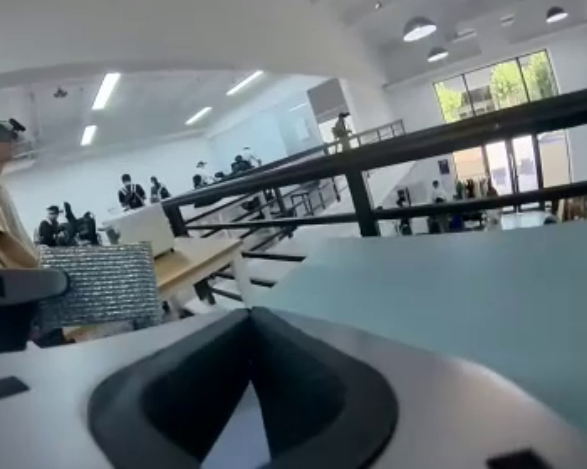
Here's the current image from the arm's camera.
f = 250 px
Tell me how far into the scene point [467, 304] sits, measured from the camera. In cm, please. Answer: 39.8 centimetres
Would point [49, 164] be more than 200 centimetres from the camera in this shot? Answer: yes
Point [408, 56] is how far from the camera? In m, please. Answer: 5.154 metres
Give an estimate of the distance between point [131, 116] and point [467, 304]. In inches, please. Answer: 244.1 inches
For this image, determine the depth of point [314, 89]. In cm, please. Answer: 498.8 centimetres
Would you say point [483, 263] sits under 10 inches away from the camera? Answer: no
